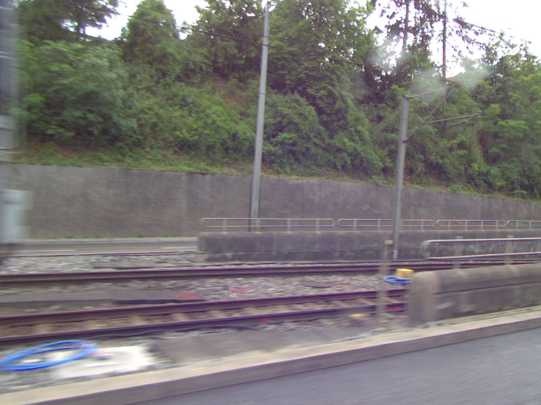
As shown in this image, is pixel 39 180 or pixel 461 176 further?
pixel 461 176

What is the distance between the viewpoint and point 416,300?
590cm

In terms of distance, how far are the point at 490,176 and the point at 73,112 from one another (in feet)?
100

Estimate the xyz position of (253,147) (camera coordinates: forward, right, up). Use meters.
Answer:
(24.11, -0.82, 2.72)

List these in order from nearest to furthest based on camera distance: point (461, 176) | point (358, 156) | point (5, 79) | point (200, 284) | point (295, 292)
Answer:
point (5, 79)
point (295, 292)
point (200, 284)
point (358, 156)
point (461, 176)

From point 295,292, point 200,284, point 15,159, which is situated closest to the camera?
point 295,292

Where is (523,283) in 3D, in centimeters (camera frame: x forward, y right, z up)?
(690, 395, -121)

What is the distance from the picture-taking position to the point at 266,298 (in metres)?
8.75

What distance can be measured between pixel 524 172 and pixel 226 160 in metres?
28.0

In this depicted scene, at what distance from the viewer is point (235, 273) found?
1100 centimetres

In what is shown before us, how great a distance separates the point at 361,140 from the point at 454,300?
991 inches

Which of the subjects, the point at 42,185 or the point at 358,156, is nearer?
the point at 42,185

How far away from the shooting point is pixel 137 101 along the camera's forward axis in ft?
78.1

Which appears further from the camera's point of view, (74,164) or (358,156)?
(358,156)

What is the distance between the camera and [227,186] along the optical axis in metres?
23.6

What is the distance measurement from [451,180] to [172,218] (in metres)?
20.0

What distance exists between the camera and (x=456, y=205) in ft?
105

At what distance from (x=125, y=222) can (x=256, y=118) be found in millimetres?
8065

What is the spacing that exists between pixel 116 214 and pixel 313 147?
1248 centimetres

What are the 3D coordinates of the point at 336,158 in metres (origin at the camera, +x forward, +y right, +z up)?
(28.98, 4.15, 2.61)

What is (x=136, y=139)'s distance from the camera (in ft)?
77.8

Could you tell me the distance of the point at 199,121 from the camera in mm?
25220

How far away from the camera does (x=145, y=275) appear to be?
10.2 metres
